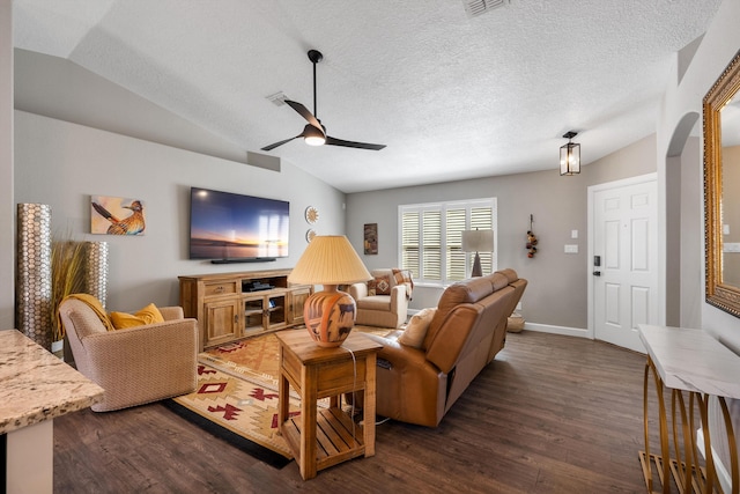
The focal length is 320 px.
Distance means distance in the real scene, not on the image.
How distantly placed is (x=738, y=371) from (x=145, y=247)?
4.68 meters

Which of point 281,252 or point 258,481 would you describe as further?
point 281,252

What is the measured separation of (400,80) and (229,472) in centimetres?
313

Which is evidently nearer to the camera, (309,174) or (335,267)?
(335,267)

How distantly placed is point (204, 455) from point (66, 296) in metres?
1.83

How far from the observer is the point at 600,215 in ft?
13.6

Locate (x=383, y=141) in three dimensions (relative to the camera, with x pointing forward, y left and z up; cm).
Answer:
(406, -17, 134)

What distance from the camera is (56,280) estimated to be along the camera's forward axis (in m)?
2.83

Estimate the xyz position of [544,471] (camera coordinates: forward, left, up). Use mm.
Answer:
(1720, -941, -1213)

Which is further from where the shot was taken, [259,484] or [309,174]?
[309,174]

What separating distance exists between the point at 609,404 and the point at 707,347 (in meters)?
1.21

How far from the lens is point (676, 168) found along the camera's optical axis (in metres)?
2.71

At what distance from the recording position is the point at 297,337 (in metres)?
1.97

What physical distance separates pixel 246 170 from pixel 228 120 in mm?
758

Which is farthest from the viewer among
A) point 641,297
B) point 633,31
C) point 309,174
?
point 309,174

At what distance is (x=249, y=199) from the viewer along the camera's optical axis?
4.53 m

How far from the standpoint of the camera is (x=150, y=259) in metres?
3.67

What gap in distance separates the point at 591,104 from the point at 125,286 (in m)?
5.06

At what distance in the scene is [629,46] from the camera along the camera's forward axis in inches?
89.3

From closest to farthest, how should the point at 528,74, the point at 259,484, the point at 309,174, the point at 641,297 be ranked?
the point at 259,484 → the point at 528,74 → the point at 641,297 → the point at 309,174

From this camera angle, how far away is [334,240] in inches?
73.4

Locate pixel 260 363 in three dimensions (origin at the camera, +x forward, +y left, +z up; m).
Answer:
(3.26, 1.12, -1.20)

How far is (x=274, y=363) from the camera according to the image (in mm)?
3279
